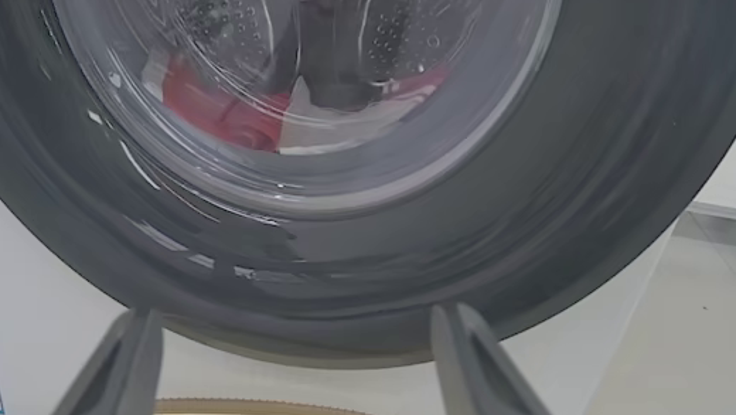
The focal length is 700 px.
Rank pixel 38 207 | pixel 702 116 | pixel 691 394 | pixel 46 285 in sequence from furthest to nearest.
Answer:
1. pixel 691 394
2. pixel 46 285
3. pixel 38 207
4. pixel 702 116

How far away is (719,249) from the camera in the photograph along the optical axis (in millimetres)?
1176

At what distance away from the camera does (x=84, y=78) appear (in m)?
0.415

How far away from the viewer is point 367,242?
0.445m

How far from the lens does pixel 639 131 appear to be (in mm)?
378

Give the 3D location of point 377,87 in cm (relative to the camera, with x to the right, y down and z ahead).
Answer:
(0.6, -8.0, 47.9)

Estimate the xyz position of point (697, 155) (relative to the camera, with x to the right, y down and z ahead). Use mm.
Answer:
(151, -24, 342)

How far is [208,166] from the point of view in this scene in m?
0.451

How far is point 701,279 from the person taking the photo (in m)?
1.084

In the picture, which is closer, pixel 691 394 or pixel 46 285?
pixel 46 285

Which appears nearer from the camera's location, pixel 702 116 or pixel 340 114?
pixel 702 116

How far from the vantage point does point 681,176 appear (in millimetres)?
350

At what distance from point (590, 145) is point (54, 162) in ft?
1.042

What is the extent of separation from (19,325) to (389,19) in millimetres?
366

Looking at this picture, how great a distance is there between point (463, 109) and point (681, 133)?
0.133 meters

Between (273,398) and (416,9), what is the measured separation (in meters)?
0.321

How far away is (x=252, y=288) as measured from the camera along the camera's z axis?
16.97 inches

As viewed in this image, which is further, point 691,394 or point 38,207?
point 691,394

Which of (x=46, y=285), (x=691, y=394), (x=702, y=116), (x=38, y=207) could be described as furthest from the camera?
(x=691, y=394)

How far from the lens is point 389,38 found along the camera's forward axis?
1.530 ft

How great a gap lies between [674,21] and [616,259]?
0.415 feet

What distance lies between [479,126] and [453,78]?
3.5 cm

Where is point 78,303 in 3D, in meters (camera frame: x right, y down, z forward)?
(-0.221, 0.075, 0.511)
